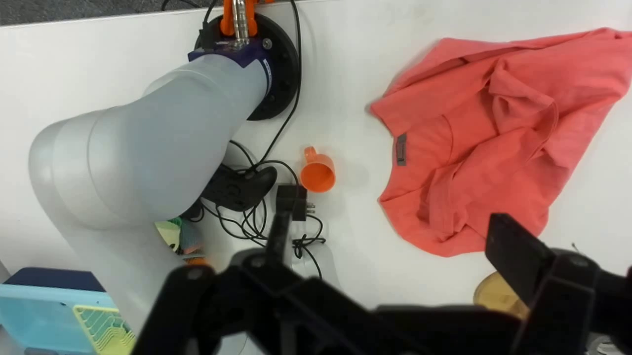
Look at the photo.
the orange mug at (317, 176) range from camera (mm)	606
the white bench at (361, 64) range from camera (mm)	526
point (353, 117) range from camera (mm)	569
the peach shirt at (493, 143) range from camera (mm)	526
